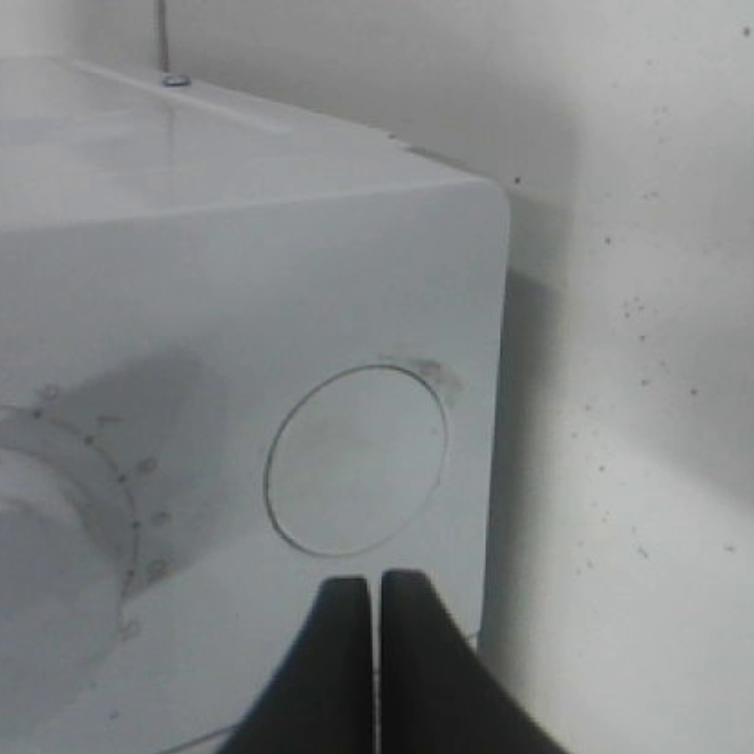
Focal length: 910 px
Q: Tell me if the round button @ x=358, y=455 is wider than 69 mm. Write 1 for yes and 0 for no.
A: 0
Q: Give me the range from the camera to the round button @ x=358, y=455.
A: About 154 mm.
